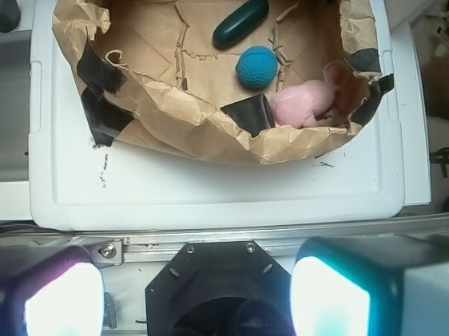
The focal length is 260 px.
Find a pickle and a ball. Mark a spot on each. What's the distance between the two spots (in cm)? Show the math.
Pickle: pixel (240, 23), depth ≈ 27.0 cm
Ball: pixel (257, 66), depth ≈ 25.5 cm
Offset across the image ≈ 5.4 cm
Depth offset = 27.0 − 25.5 = 1.5 cm
Total distance = √(offset across the image² + depth offset²) = √(5.4² + 1.5²) = 5.6 cm
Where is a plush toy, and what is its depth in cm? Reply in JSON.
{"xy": [304, 104], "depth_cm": 25.0}
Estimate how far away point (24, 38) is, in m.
0.303
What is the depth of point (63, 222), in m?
0.279
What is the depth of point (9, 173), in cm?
29.9
